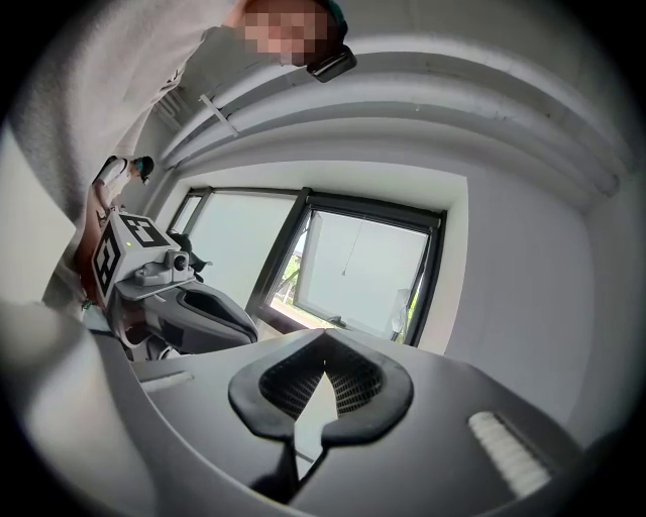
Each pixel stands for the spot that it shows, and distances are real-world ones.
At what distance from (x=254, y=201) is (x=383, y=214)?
43.73 inches

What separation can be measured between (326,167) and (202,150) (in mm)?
1782

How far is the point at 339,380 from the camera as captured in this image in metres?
0.08

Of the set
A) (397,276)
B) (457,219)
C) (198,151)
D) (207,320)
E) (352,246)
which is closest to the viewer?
(207,320)

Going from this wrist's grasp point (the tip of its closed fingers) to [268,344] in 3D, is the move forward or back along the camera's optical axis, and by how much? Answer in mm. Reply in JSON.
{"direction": "back", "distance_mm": 29}

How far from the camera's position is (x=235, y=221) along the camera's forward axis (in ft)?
4.29

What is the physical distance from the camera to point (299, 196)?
3.427 ft

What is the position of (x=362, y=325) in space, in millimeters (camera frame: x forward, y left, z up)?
(980, -260, -492)

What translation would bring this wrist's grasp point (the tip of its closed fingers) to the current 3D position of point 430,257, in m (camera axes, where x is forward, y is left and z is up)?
(0.570, -0.535, 0.035)

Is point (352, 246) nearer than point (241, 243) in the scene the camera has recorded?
Yes

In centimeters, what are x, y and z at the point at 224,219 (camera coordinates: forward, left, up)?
(138.9, 103.5, 35.8)

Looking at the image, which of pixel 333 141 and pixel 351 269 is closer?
pixel 333 141

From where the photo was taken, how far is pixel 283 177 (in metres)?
1.01

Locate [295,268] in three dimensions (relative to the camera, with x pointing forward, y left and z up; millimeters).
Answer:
(1119, 222, -102)

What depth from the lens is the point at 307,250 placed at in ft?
3.80

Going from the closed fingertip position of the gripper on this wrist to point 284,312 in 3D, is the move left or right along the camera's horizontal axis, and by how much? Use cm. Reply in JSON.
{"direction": "left", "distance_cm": 24.6}

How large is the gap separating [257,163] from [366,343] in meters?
1.21

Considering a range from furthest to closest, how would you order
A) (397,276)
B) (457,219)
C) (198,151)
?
(198,151) > (397,276) > (457,219)

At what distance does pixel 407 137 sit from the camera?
23.77 inches

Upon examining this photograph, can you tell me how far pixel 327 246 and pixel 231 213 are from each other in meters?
1.06

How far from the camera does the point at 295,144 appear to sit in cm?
85.1

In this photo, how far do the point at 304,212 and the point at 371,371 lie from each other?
104.0cm

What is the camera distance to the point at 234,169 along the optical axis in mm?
1068

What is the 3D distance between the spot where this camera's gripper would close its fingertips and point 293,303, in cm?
115.4

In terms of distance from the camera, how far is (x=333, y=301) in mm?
1071

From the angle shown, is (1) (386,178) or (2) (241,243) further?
(2) (241,243)

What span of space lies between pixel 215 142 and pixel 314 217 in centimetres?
134.6
